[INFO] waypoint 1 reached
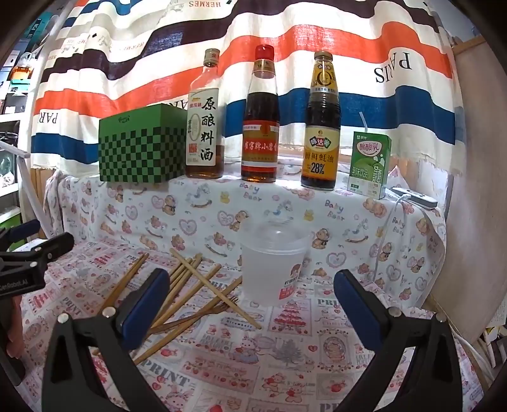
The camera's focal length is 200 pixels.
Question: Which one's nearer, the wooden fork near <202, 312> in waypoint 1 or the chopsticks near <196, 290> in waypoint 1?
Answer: wooden fork

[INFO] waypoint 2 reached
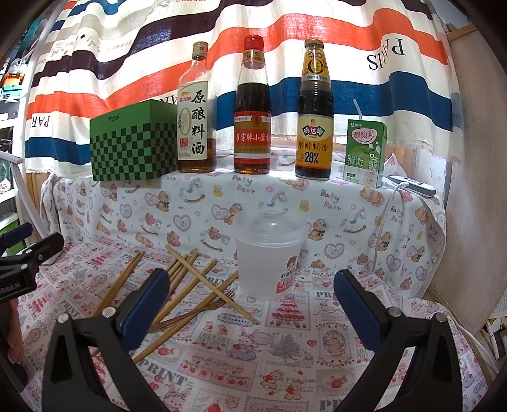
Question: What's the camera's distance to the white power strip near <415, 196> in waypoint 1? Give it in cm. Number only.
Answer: 25.5

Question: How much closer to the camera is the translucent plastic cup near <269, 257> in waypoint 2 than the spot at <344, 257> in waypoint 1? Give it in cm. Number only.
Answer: 8.6

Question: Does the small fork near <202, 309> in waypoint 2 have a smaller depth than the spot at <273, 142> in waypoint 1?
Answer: yes

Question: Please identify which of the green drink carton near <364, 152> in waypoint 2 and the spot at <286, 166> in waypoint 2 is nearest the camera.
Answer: green drink carton near <364, 152> in waypoint 2

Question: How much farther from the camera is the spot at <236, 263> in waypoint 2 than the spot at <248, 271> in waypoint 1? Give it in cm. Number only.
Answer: 8.4

